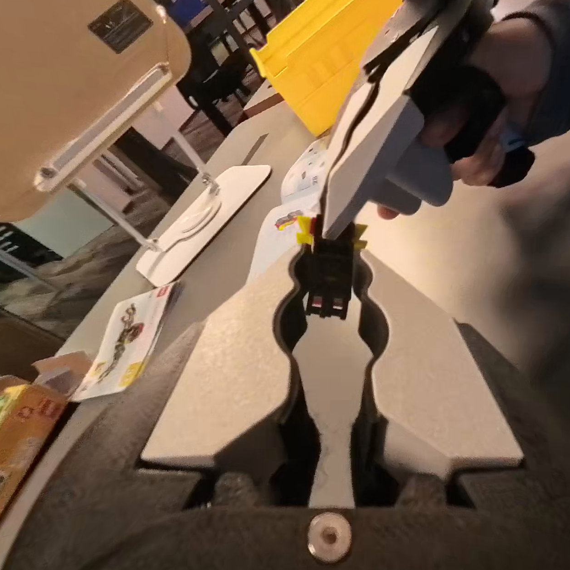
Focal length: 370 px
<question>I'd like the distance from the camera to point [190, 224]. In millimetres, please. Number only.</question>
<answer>551</answer>
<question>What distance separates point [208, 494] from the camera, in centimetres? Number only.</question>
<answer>6.3</answer>
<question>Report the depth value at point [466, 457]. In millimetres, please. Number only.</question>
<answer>60</answer>
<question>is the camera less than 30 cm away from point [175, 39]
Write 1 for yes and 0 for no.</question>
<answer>0</answer>
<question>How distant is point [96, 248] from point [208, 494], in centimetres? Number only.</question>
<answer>441.6</answer>
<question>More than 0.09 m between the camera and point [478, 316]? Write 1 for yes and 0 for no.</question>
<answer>1</answer>
